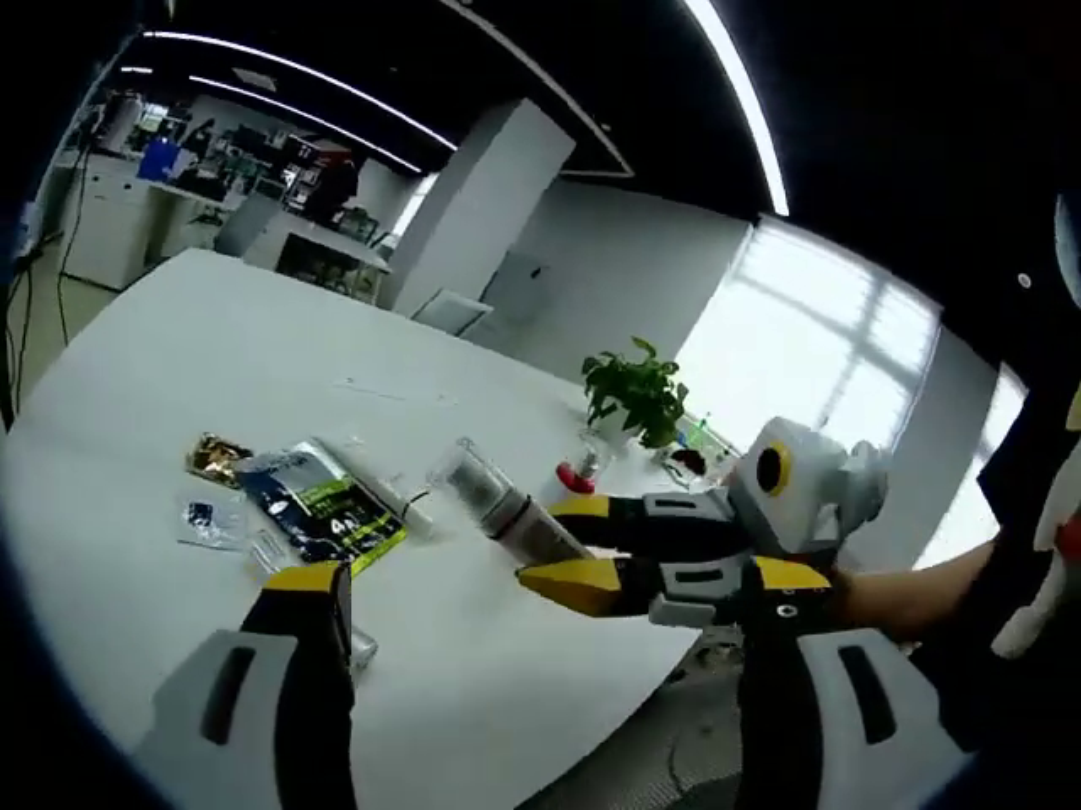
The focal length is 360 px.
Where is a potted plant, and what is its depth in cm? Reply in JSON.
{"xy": [639, 395], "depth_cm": 104.6}
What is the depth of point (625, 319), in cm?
292.9
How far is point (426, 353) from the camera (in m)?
0.904
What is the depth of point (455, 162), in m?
2.620
